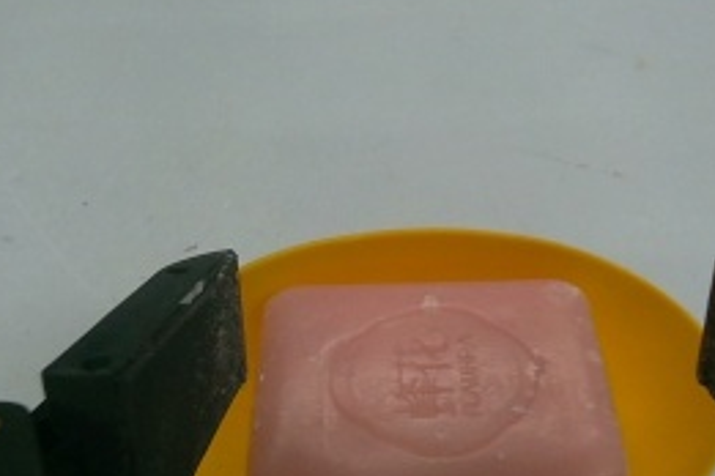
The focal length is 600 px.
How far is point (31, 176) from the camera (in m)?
0.21
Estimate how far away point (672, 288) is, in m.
0.20
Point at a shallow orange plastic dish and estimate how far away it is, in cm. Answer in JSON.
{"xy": [672, 422], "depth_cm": 13.3}
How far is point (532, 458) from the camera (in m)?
0.12
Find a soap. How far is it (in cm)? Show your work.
Pixel: (436, 422)
Edges: (253, 413), (612, 403)
Apparent span = sqrt((612 - 253)^2 + (413 - 403)^2) = 359 px
Actual span ≈ 7.4 cm
Distance = focal length * actual span / apparent span = 600 * 7.4 / 359 = 12.4 cm
